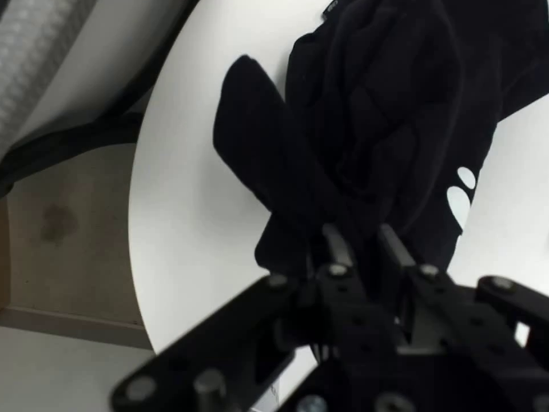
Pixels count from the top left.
Seen from the camera, the surface at x=169, y=261 lies at a depth of 514 mm.
Measured from the camera, the surface at x=177, y=59 is 456 mm away.
Of the pair the surface at x=109, y=169 and the surface at x=483, y=352, the one farther out is the surface at x=109, y=169.
Of the surface at x=540, y=275 and the surface at x=37, y=216, the one nearer the lens is the surface at x=540, y=275.
The camera is separated from the surface at x=114, y=16 by 392 mm.
The distance from the surface at x=37, y=216 to the surface at x=109, y=169 is 293 mm.
The surface at x=114, y=16 and the surface at x=540, y=275 are 530 mm apart.
